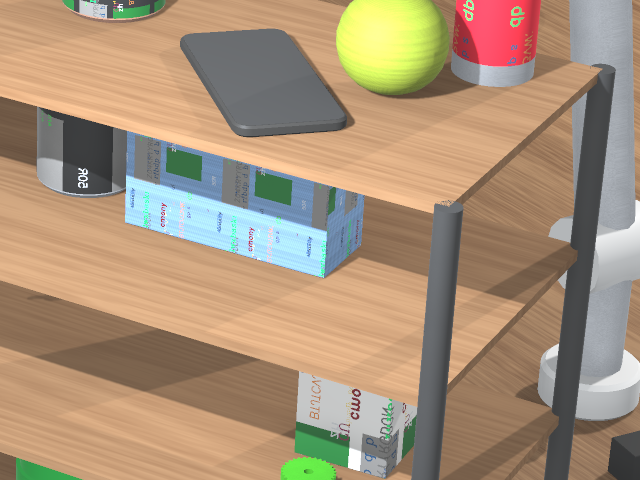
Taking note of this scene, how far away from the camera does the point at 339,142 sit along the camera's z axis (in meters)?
1.662

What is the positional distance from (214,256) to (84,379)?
0.177 metres

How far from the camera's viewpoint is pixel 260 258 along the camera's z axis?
1.807 meters

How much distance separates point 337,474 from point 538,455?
0.361m

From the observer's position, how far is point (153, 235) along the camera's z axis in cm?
183.5

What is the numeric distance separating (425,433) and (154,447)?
26.9cm

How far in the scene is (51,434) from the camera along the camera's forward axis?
1.851 meters

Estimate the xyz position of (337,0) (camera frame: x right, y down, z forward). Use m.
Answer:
(0.021, -0.281, 3.030)

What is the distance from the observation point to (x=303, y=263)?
179.2 centimetres

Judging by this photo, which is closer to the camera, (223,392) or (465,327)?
(465,327)

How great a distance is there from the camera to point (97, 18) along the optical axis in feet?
5.955

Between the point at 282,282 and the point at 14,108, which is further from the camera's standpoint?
the point at 14,108

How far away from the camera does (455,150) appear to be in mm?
1661

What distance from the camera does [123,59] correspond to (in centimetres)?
176.3

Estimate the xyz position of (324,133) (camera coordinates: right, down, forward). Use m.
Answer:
(0.003, -0.069, 1.673)

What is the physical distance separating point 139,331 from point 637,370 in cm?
46.6

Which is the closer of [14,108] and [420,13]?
[420,13]
